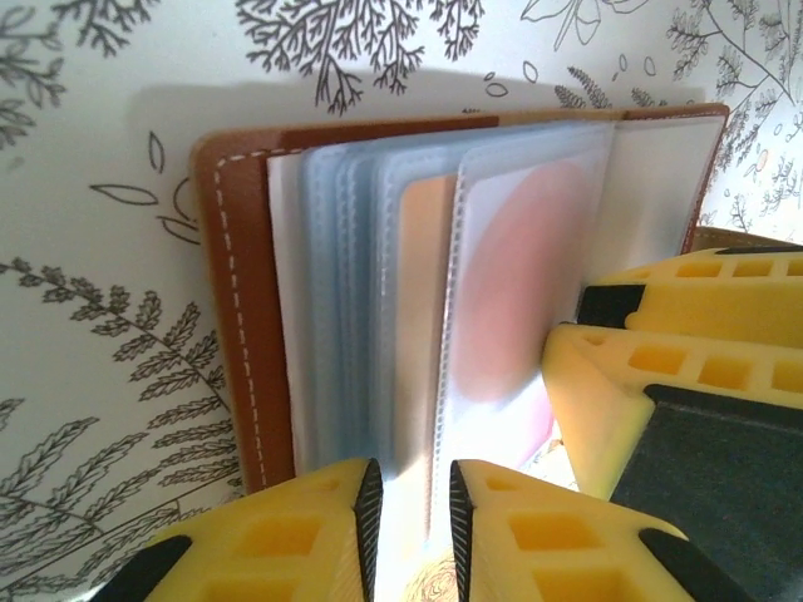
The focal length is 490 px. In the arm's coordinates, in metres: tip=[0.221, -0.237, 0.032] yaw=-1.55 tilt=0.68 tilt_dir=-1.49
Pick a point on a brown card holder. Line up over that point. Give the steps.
Brown card holder: at (230, 159)
Spot straight below the gripper: (398, 466)
Error right in the image ~ -0.022 m
Error up in the image ~ 0.060 m
Image right, in the arm's axes = (cos(yaw), sin(yaw)) = (cos(-1.55), sin(-1.55)) = (0.021, -1.000)
Image up, in the arm's axes = (-sin(yaw), cos(yaw)) = (1.000, 0.021)
Move = error right * image right + error up * image up = -0.022 * (0.021, -1.000) + 0.060 * (1.000, 0.021) = (0.060, 0.023) m
Target = tip + move = (0.221, -0.237) + (0.060, 0.023) = (0.281, -0.214) m
Length of the move = sqrt(0.060**2 + 0.023**2) = 0.064 m
Lined up before moving (within 0.02 m)? 0.064 >= 0.02, so no
